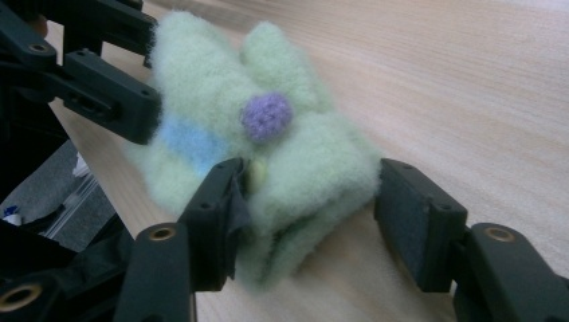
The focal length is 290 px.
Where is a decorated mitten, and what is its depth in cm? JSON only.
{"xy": [247, 109], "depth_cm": 9.1}
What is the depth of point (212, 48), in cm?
10.5
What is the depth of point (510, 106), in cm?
10.7
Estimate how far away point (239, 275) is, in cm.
9.4
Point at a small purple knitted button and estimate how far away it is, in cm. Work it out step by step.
Position in the image: (267, 112)
Edge pixels: (244, 127), (288, 104)
Size in the image = sqrt((288 - 244)^2 + (127 - 104)^2) = 50 px
Real size: about 1.5 cm
Depth = focal length * real size / size in the image = 290 * 1.5 / 50 = 8.7 cm
